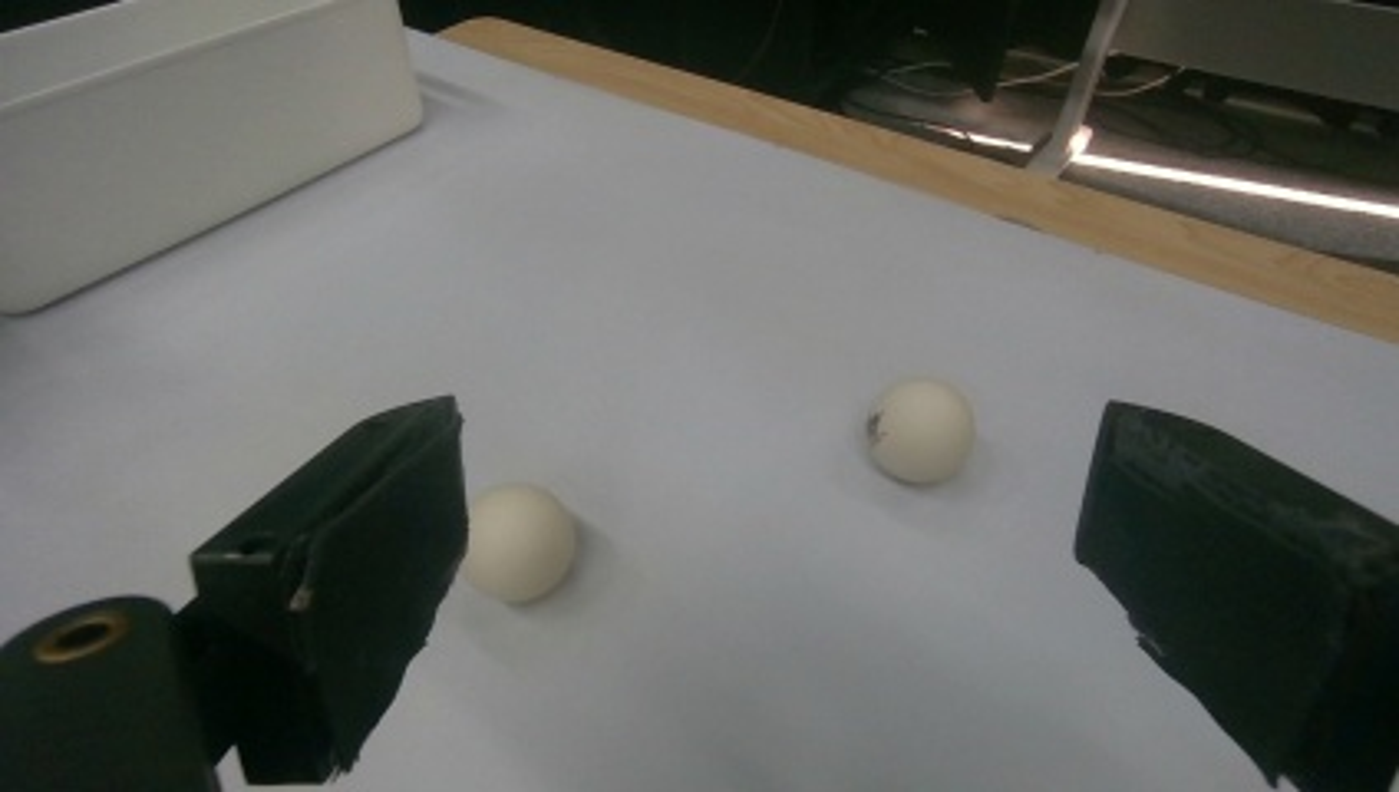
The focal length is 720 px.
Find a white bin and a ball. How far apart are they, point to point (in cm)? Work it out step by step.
White bin: at (186, 107), depth ≈ 37.0 cm
Ball: at (522, 539), depth ≈ 22.9 cm
Difference across the image ≈ 28.7 cm
Depth difference = 37.0 - 22.9 = 14.1 cm
Straight-line distance = √(difference across the image² + depth difference²) = √(28.7² + 14.1²) = 32.0 cm
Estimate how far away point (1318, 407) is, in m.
0.304
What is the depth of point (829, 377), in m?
0.323
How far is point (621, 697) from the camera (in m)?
0.229
